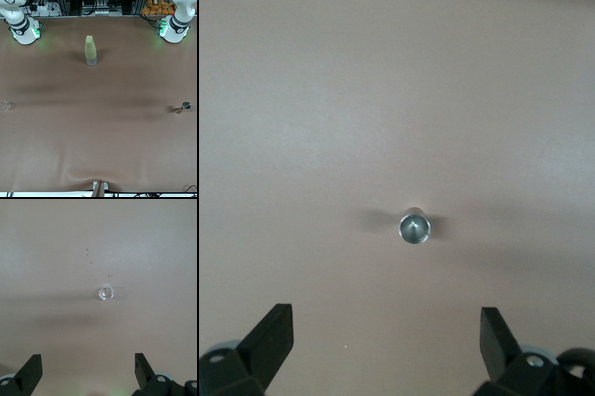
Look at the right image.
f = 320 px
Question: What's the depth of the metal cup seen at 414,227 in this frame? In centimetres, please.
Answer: 51.0 centimetres

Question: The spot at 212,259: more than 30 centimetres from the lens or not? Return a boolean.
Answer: true

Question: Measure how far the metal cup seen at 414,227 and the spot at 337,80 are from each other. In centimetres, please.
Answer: 31.1 centimetres

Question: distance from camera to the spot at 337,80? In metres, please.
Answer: 0.596 metres

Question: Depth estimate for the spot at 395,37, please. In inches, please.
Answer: 23.0 inches

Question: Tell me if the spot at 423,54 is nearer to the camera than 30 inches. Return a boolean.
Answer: true

